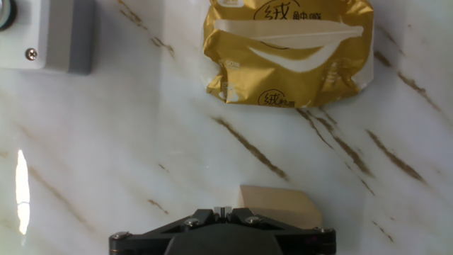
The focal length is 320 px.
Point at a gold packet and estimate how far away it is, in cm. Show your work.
Location: (288, 47)
Opposite edges: (204, 53), (372, 53)
Size in pixels = 372 - 204 = 168 px
Actual size ≈ 12.8 cm
Distance from the camera = focal length × actual size / size in pixels = 320 × 12.8 / 168 = 24.4 cm
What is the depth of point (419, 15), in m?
0.28
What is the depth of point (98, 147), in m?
0.29
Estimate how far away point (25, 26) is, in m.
0.21
